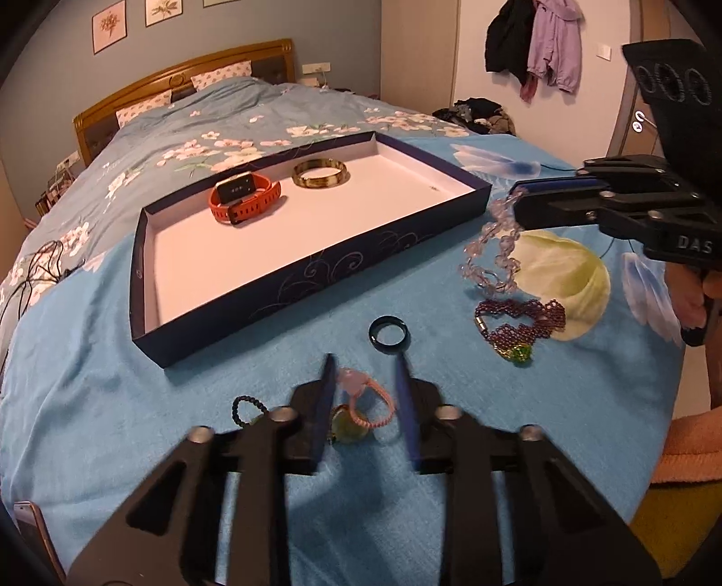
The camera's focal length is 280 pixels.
Camera distance of the spot at (x=491, y=80)? Report lengths in m. Digits only. 1.260
which one closer to camera, the spot at (x=274, y=354) or the spot at (x=560, y=182)? spot at (x=560, y=182)
Is it the spot at (x=182, y=406) or the spot at (x=323, y=101) that's farther from the camera? spot at (x=323, y=101)
From the camera, how far is the spot at (x=361, y=69)? Report lengths in m. Digits only. 1.947
please estimate depth for the spot at (x=507, y=452)
Report lengths in m. Digits only. 0.060
Give the 3D distance separating the spot at (x=361, y=69) and the spot at (x=507, y=452). Report lengths in m. Digits only. 2.798
